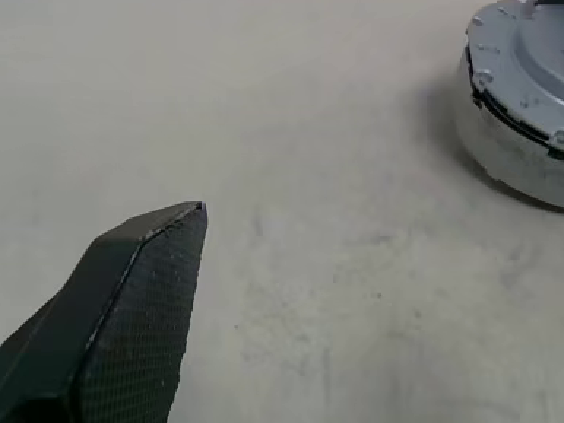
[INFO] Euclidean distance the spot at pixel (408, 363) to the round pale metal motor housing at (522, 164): 0.077 metres
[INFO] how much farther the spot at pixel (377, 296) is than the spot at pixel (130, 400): 0.104 metres
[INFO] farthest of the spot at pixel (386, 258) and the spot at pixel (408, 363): the spot at pixel (386, 258)
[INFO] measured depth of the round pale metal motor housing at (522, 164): 0.184 metres
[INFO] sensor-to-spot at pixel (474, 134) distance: 0.197 metres
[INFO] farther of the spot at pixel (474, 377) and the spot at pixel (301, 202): the spot at pixel (301, 202)
